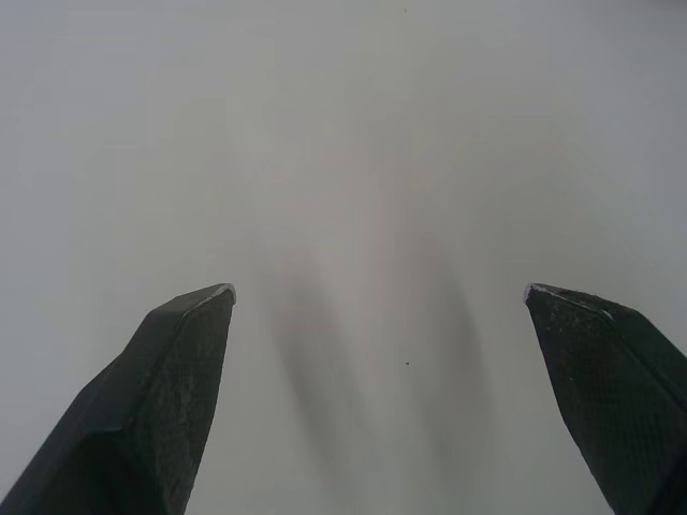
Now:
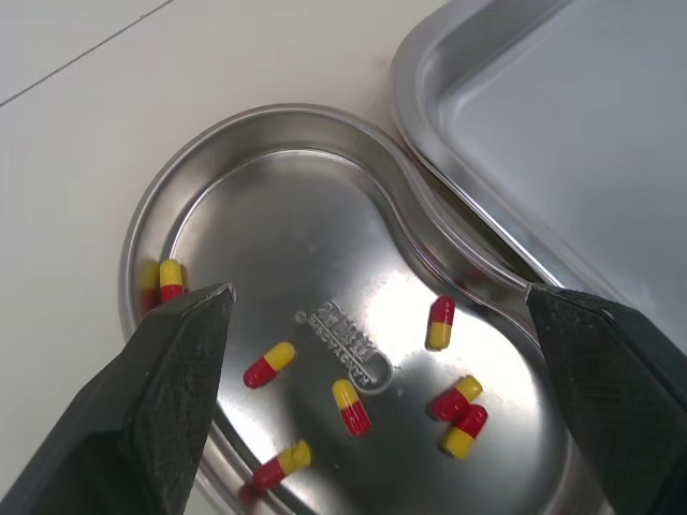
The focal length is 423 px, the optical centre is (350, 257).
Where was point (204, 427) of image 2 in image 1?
on the gripper
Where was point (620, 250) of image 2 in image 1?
out of view
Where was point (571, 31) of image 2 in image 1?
out of view
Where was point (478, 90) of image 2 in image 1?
out of view
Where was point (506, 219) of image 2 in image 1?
out of view
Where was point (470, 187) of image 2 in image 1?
out of view
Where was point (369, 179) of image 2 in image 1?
out of view
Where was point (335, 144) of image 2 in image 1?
out of view
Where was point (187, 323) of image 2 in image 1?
on the gripper
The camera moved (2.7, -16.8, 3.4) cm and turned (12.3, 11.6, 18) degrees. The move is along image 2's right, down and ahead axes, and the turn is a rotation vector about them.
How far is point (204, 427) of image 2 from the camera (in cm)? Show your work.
In image 1: it moves with the camera, so can't triangulate
Depth by eye ≈ 8.0 cm
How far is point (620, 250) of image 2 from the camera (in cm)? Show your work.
In image 1: out of view, so can't triangulate
Depth by eye ≈ 16.6 cm
